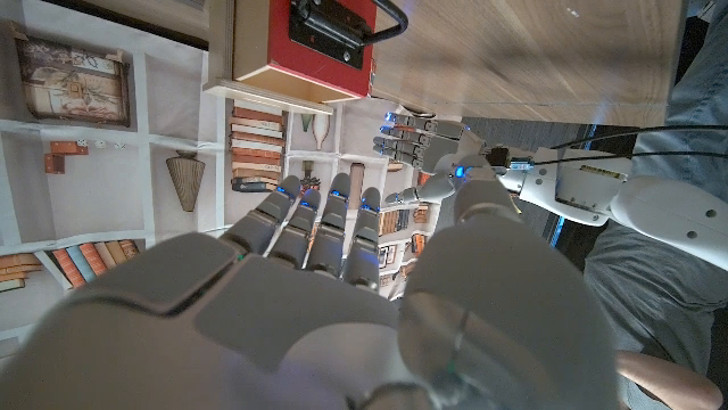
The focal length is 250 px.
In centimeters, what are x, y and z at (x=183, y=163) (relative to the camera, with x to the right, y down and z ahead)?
(-40.3, -10.1, 58.0)

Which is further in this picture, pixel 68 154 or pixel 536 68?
pixel 68 154

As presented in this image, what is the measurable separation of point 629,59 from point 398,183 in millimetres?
766

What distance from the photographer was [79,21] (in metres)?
0.434

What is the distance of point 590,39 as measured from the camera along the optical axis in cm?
26.8

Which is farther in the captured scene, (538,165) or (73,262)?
(73,262)

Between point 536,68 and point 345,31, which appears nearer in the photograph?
point 345,31

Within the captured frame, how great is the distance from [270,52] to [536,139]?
1.878 m

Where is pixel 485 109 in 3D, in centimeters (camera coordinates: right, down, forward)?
(35.9, -26.6, 71.8)

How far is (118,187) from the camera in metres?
0.532

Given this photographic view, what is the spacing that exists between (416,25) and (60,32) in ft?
1.922

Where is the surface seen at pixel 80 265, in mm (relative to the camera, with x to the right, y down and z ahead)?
(-579, 105, 524)

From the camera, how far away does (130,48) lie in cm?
48.1

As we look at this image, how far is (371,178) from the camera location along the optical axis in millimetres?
944

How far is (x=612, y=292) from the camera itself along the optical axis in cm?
102.5

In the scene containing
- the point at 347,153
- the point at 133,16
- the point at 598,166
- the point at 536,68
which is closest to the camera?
the point at 598,166

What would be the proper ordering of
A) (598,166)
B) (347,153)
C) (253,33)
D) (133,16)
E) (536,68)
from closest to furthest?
1. (253,33)
2. (598,166)
3. (536,68)
4. (133,16)
5. (347,153)

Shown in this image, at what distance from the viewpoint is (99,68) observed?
1.526 ft

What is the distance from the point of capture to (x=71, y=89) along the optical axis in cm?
44.9

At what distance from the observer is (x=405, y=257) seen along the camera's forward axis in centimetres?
125.9

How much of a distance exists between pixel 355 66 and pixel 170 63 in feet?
1.581

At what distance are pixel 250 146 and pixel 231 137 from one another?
0.159 ft

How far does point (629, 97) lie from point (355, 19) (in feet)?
1.569
